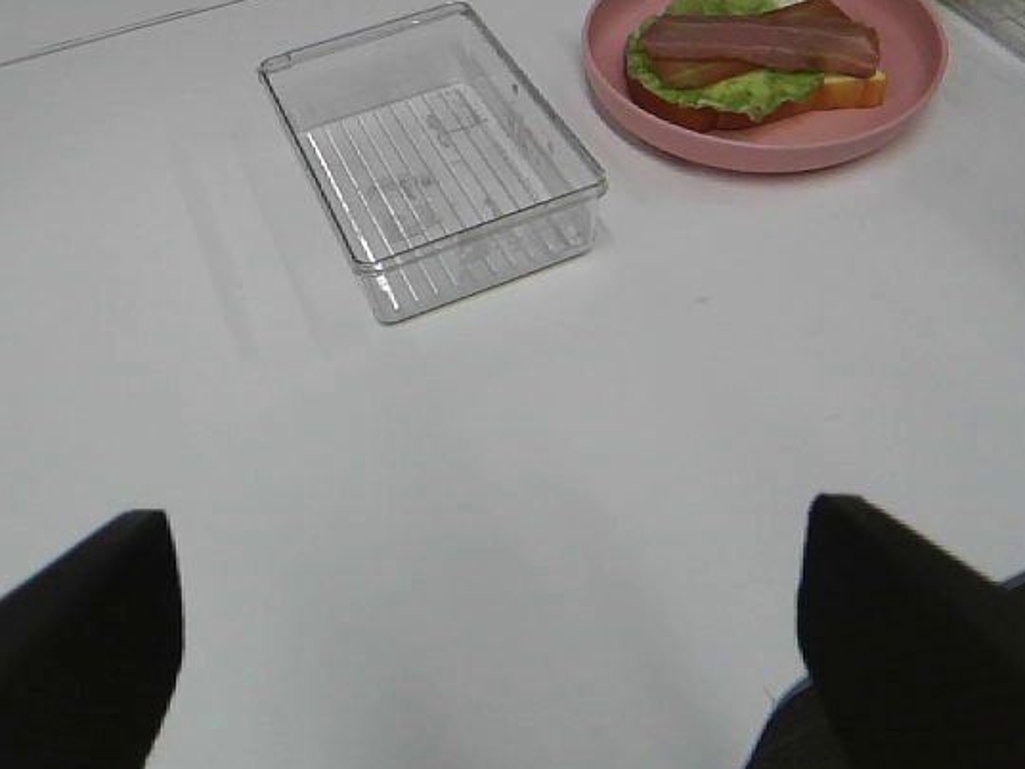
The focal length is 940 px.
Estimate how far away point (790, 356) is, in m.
0.45
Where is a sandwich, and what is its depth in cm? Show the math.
Location: (737, 56)
Opposite edges: (625, 72), (878, 41)
Span in the image = √((878 - 625)² + (72 - 41)²) = 255 px
Real span ≈ 14.6 cm
Distance = focal length · real span / span in the image = 940 · 14.6 / 255 = 53.8 cm
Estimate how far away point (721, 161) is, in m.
0.52
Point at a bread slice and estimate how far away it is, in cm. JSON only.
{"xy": [842, 92], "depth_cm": 54.7}
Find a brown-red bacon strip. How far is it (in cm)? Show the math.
Location: (813, 35)
Opposite edges: (647, 31), (876, 38)
Span in the image = √((876 - 647)² + (38 - 31)²) = 229 px
Real span ≈ 13.3 cm
Distance = focal length · real span / span in the image = 940 · 13.3 / 229 = 54.6 cm
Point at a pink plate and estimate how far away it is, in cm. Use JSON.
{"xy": [813, 140], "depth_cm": 53.9}
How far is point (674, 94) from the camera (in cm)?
54.0
